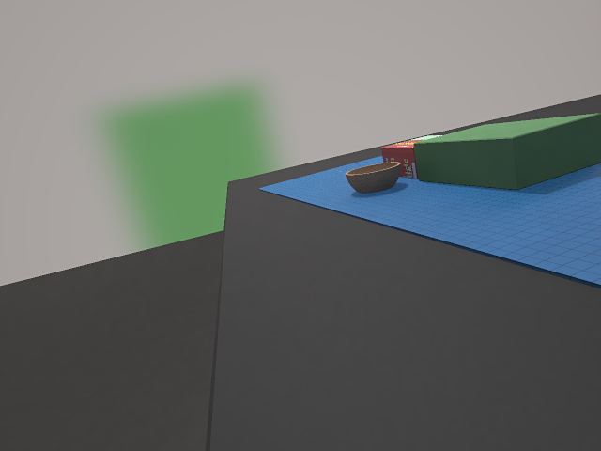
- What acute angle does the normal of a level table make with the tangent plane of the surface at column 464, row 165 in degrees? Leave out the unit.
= 0
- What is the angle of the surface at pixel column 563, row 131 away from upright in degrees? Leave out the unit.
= 0
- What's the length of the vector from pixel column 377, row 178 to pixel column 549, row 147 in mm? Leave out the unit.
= 138
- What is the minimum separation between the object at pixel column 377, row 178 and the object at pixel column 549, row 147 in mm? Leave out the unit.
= 15
